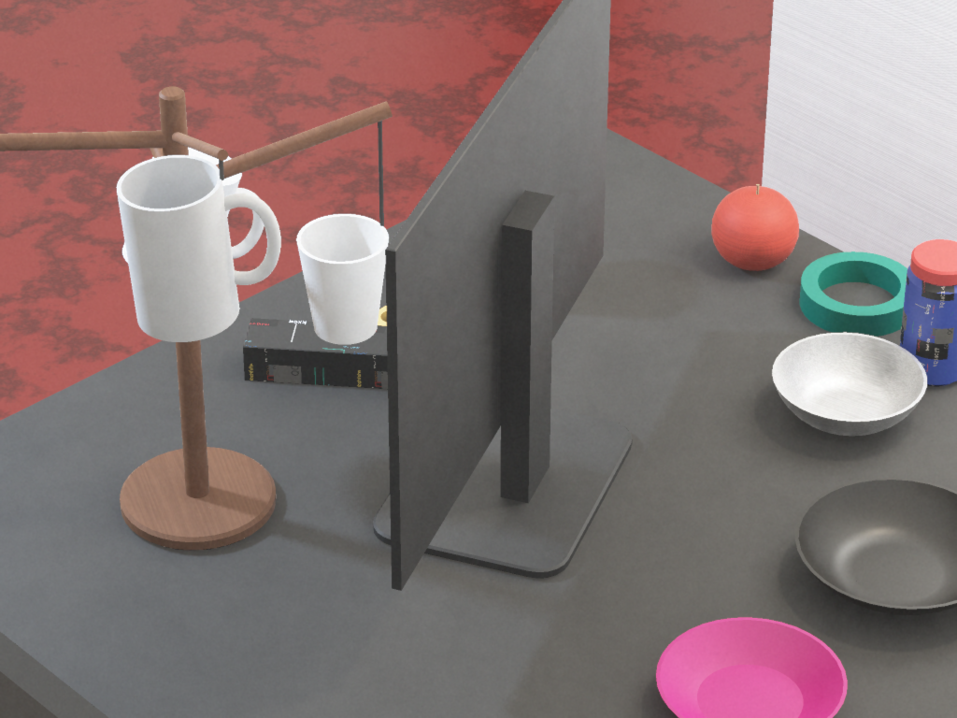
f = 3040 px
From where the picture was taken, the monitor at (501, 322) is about 2.45 meters away.
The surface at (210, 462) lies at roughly 2.58 meters from the camera.
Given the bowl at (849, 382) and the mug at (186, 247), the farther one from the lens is the bowl.
